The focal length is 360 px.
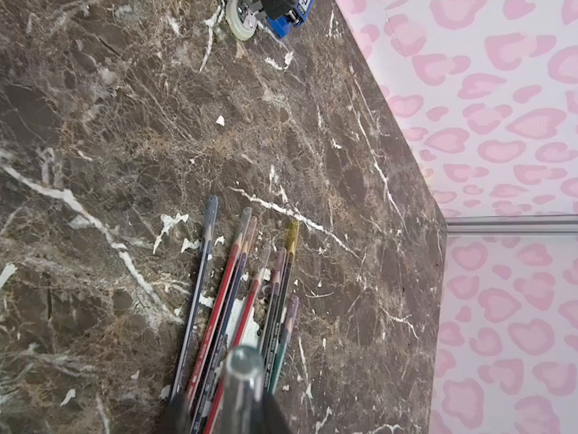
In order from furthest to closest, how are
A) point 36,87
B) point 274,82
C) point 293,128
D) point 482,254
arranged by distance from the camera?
point 482,254, point 293,128, point 274,82, point 36,87

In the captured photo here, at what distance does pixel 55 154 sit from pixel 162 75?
0.106m

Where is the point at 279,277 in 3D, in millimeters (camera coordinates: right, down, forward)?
(-13, 58, 373)

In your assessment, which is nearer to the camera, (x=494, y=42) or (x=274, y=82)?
(x=274, y=82)

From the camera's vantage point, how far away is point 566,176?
787 millimetres

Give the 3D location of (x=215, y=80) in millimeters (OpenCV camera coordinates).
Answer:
(-68, -116, 314)

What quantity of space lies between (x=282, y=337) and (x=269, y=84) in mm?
253

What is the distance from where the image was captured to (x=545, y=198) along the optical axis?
0.856 meters

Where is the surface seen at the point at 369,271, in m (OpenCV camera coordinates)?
(0.115, 0.077, 0.576)

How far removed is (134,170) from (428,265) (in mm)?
716

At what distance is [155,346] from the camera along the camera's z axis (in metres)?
0.254

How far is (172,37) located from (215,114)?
69mm

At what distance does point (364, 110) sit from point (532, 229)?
56.1 centimetres

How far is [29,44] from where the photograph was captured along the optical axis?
185 mm

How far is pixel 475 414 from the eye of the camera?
2.710 ft

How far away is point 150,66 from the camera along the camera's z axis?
0.256 m

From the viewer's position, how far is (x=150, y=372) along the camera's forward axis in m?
0.250

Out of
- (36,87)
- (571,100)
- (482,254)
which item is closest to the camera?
(36,87)

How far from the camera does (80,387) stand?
0.677 ft

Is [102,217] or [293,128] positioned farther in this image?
[293,128]

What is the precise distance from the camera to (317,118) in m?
0.464

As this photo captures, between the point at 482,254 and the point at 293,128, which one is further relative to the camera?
the point at 482,254

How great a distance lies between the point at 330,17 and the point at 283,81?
0.542ft
